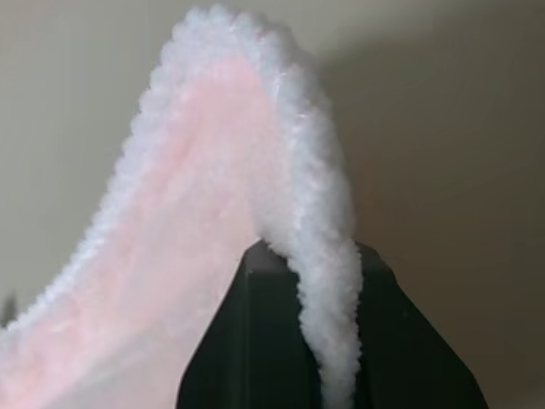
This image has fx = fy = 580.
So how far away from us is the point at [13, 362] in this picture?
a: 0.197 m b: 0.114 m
a

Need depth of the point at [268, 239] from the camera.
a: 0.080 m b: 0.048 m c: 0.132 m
a

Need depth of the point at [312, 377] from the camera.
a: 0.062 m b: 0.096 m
a

